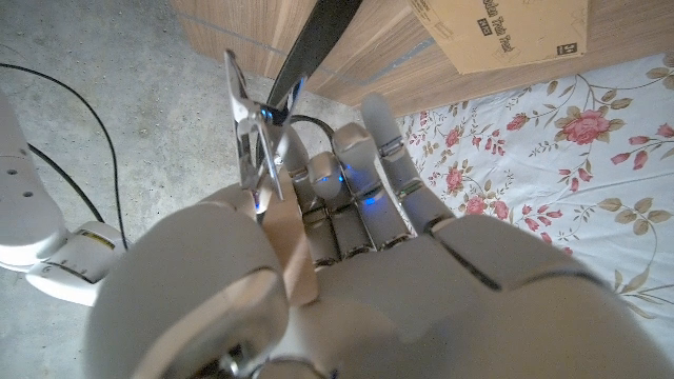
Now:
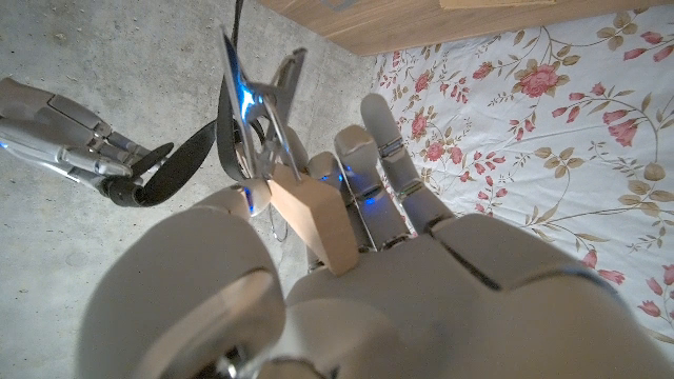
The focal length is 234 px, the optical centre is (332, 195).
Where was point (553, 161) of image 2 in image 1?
[627, 214]
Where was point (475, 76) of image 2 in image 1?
[509, 127]
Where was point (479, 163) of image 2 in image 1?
[530, 218]
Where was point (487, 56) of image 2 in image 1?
[519, 107]
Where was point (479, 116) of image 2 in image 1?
[521, 167]
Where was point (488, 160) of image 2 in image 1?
[540, 214]
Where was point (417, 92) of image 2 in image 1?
[449, 147]
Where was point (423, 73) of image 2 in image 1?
[453, 128]
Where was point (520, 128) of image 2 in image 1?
[574, 178]
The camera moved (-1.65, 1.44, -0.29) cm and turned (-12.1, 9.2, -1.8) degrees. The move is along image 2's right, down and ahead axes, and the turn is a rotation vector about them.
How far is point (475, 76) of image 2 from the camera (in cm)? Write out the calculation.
Match in image 1: (509, 127)
Lens distortion: small, but non-square pixels can throw off triangulation
Estimated depth ≈ 57.6 cm
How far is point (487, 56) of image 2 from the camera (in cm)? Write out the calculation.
Match in image 1: (519, 107)
Lens distortion: small, but non-square pixels can throw off triangulation
Estimated depth ≈ 55.5 cm
